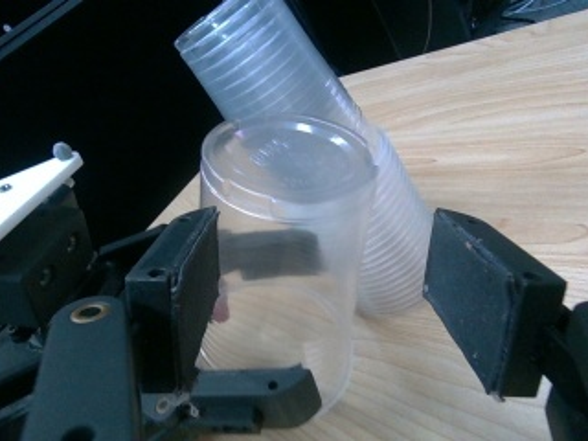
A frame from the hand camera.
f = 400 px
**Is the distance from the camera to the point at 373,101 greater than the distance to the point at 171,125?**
No

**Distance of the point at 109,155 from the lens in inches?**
Approximately 36.8 inches

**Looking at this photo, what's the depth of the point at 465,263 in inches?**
Approximately 3.4 inches

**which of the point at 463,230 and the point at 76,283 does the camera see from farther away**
The point at 76,283

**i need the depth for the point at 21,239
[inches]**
Approximately 5.7 inches

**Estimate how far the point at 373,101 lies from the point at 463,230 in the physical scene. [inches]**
Approximately 15.7 inches

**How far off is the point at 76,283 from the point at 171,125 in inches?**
Approximately 36.0 inches

